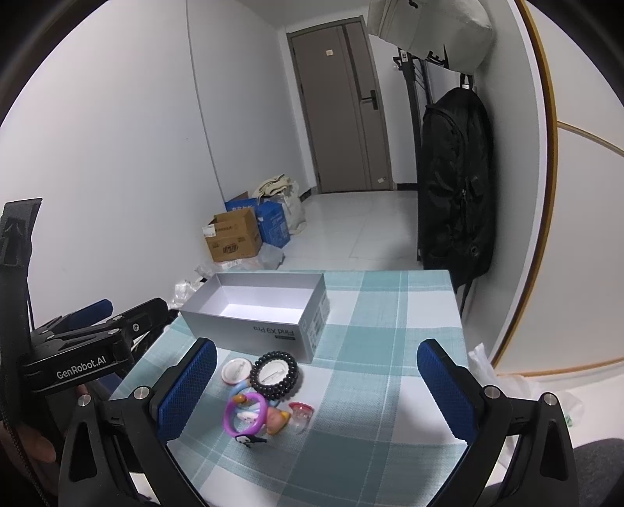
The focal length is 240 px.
- How far does the spot at <311, 198> lie from the point of view of this shot? Use metres.
- 2.54 m
- How far does the spot at <330, 405> lie from the point of view of this shot? Use metres.
- 0.21 m
- How far does the spot at <288, 127> lie from the point of view of this shot? Use metres.
- 2.08 m
- How far does the spot at <146, 330> lie from the point of view of this shot? Use metres.
- 0.12 m
- How far does the spot at <510, 202> lie from the point of view of this shot? Use metres.
- 0.32 m
- How far does the spot at <364, 175> lie from the point of view of this shot? Use metres.
- 2.39 m
